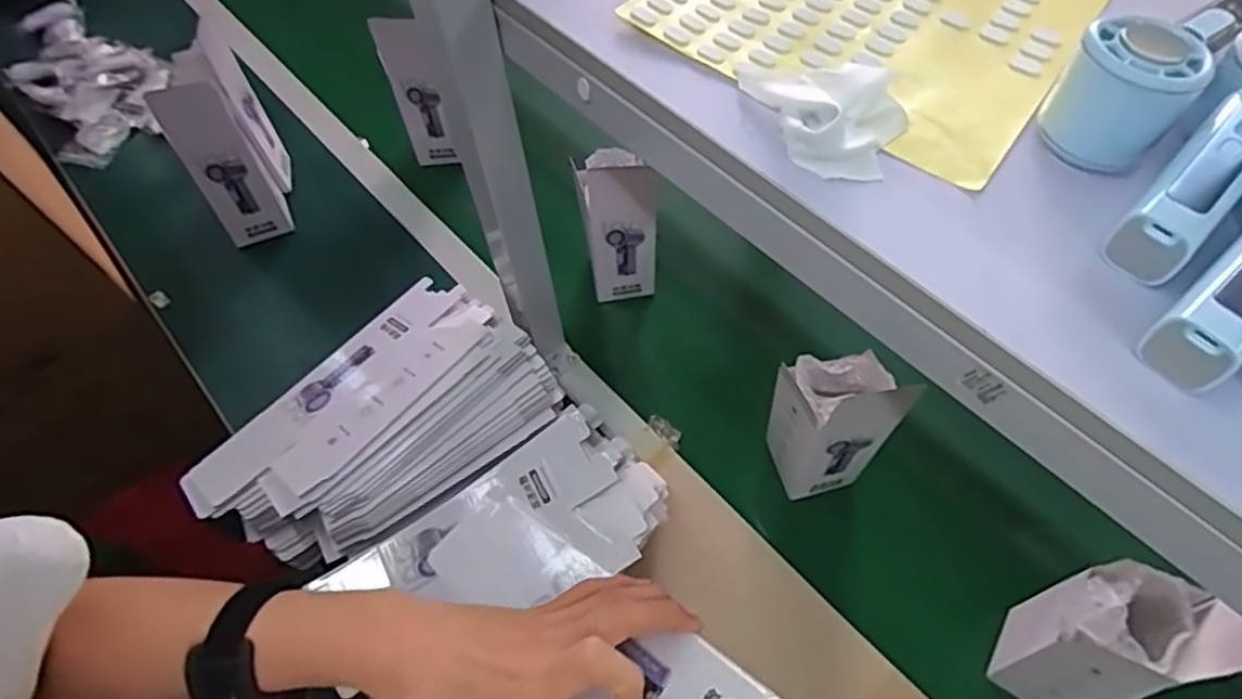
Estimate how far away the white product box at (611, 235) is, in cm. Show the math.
Edges: (612, 147), (639, 298)
True size ≈ 17.5 cm
Size in pixels = √((639 - 612)² + (298 - 147)²) = 153 px
Focal length ≈ 730 px
Distance = focal length × true size / size in pixels = 730 × 17.5 / 153 = 83.5 cm
